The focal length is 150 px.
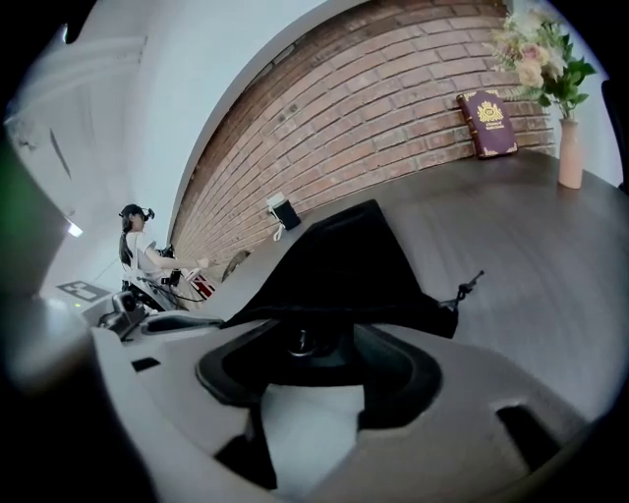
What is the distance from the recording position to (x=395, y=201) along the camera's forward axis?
35.5cm

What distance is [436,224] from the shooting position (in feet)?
0.69

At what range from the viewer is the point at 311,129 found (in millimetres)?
520

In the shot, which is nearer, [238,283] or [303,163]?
[238,283]

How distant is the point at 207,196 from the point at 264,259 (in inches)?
40.29

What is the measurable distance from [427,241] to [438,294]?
0.10 metres

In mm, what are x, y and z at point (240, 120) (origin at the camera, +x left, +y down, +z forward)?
(385, -655, 580)

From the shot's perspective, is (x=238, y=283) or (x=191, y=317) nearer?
(x=191, y=317)

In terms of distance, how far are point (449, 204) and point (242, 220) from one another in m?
1.16

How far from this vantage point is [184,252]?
2.42 meters

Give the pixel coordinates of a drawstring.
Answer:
(462, 288)

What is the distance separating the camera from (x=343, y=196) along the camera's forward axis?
651mm

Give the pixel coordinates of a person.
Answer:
[137,250]

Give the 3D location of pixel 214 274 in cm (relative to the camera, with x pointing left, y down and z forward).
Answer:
(156.7, 44.1, 204.7)

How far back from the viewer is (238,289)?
40.4 centimetres

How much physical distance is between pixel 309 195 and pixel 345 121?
1.225 feet

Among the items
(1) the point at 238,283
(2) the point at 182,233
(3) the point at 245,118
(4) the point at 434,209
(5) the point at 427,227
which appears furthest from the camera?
(2) the point at 182,233

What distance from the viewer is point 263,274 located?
39.5 cm

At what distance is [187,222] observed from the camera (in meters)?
1.52
